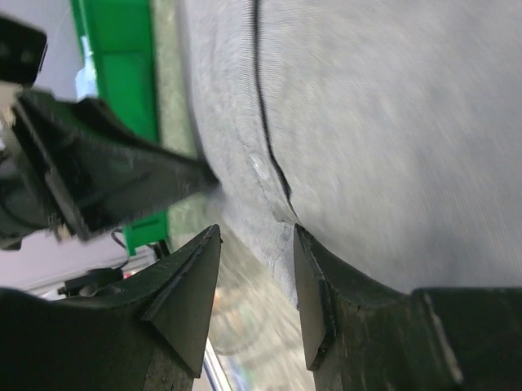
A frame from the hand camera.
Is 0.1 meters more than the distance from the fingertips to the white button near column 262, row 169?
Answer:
yes
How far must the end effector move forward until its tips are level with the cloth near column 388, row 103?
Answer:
For the fingertips to be even with the cloth near column 388, row 103, the arm must advance 0.007 meters.
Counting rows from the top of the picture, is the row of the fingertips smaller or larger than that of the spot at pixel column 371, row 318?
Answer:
The row number is smaller for the fingertips.
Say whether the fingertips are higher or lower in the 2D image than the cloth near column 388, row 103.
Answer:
In the 2D image, the fingertips appear lower than the cloth near column 388, row 103.
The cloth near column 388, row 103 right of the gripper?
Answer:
yes
